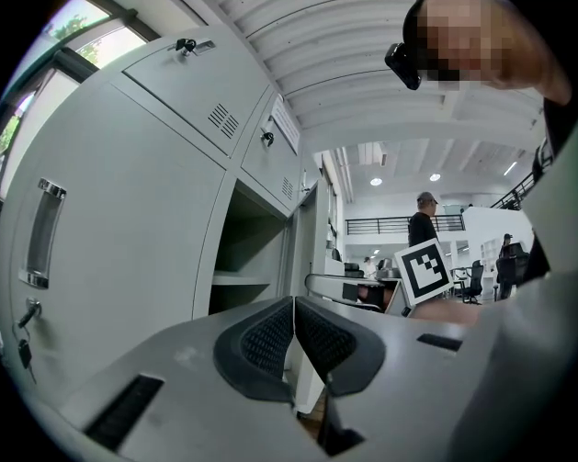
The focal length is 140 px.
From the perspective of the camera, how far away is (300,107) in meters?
1.298

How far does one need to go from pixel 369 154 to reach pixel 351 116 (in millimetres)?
4091

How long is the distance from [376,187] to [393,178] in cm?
87.1

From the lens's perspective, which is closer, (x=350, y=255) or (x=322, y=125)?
(x=322, y=125)

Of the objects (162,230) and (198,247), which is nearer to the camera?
(162,230)

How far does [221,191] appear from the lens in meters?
0.241

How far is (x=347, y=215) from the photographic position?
21.153 ft

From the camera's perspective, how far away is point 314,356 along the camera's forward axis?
0.241ft

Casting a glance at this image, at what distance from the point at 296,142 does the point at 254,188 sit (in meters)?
0.394

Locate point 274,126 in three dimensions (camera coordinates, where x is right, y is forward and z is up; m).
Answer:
(-0.051, 0.405, 0.357)

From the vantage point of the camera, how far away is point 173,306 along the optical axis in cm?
15.2

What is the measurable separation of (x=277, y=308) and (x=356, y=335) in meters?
0.053

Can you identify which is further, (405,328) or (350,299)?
(350,299)

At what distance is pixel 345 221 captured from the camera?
21.084 feet

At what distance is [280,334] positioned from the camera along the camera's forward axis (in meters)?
0.083

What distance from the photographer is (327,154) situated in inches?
165.90

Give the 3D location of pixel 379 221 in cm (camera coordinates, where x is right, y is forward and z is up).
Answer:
(422.5, 577.3, 42.1)

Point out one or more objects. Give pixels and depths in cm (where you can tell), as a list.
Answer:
- ceiling lamps (377, 182): 522.8 cm
- window (59, 27)
